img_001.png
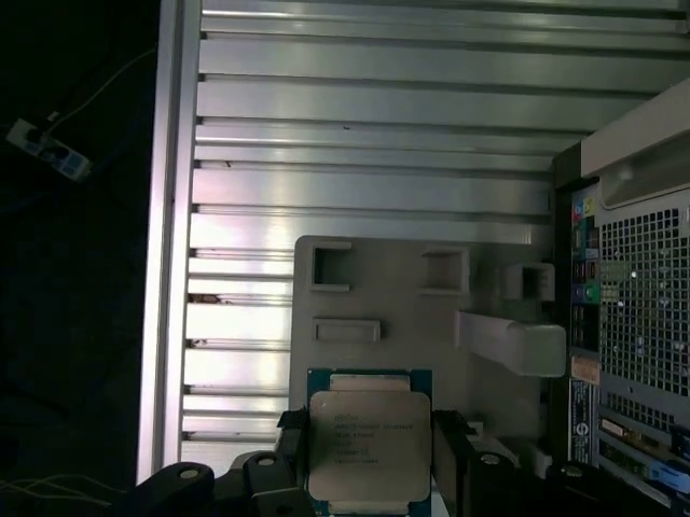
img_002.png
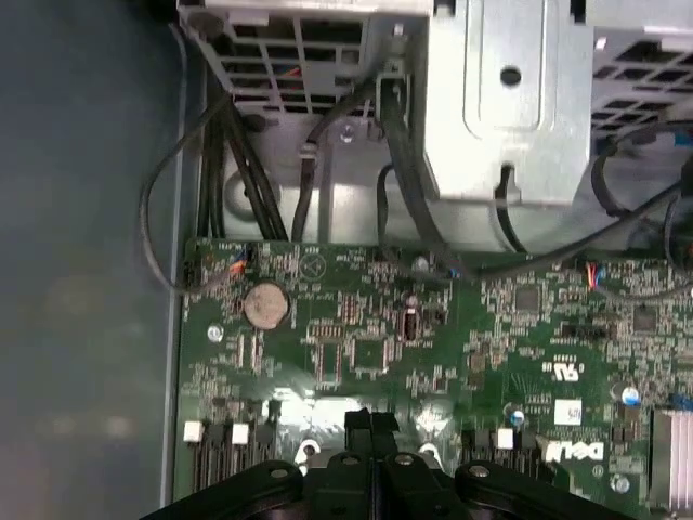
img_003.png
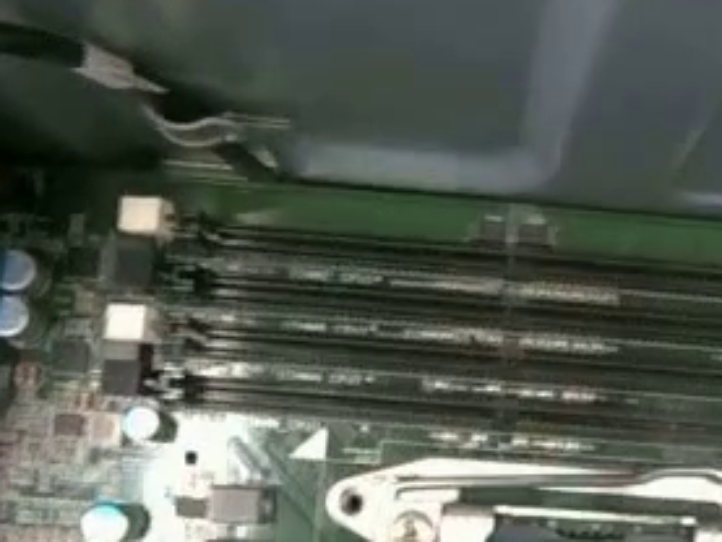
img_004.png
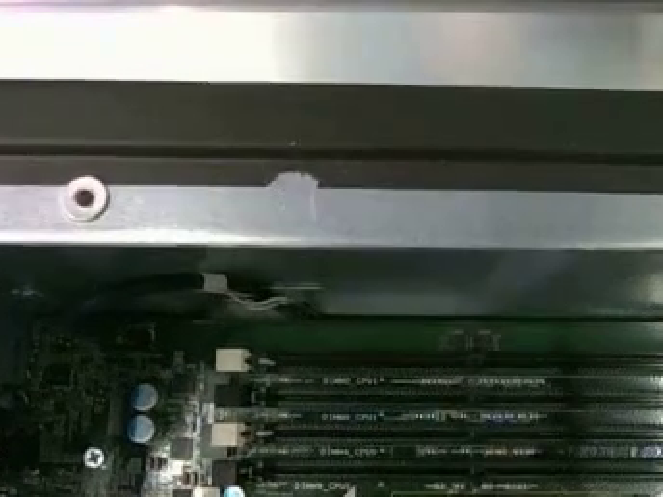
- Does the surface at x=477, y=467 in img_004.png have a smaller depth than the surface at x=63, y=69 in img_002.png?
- No.
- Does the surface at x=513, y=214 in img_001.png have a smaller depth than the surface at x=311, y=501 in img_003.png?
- No.
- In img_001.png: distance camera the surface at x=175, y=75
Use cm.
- Approximately 38.2 centimeters.
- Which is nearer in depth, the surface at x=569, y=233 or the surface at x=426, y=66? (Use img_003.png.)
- The surface at x=426, y=66.
